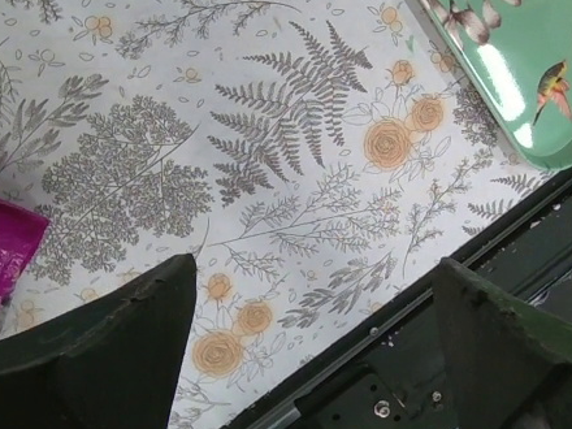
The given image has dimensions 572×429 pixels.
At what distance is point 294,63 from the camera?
375 mm

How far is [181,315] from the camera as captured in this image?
13.6 centimetres

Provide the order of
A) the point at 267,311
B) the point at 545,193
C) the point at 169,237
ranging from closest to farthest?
the point at 169,237 < the point at 267,311 < the point at 545,193

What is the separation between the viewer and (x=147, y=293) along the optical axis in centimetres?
11.1

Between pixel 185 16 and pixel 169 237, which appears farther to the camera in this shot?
pixel 169 237

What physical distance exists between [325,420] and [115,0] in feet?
1.21

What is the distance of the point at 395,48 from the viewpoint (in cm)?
38.6

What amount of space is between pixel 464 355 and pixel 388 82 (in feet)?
1.02

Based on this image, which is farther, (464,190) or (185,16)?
(464,190)

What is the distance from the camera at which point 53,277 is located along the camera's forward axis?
376 millimetres

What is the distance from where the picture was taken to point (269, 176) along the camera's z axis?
38.9cm

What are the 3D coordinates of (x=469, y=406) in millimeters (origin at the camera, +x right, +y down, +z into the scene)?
(41, 43, 111)

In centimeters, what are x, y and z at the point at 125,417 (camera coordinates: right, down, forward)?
(-3.0, 3.8, 9.8)

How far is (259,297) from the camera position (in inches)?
16.05

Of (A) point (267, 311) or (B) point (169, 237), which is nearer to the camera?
(B) point (169, 237)

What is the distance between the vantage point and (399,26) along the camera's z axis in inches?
15.09

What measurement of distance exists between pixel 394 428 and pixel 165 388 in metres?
0.38

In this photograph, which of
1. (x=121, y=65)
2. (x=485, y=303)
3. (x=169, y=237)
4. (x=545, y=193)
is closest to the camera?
(x=485, y=303)

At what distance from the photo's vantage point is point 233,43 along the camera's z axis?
1.196 feet

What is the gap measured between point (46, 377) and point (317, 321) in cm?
36.2

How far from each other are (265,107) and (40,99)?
15.4cm

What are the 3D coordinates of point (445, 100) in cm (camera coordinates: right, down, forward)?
(12.9, -9.2, 40.2)

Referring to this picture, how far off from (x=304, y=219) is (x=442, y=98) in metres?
0.15
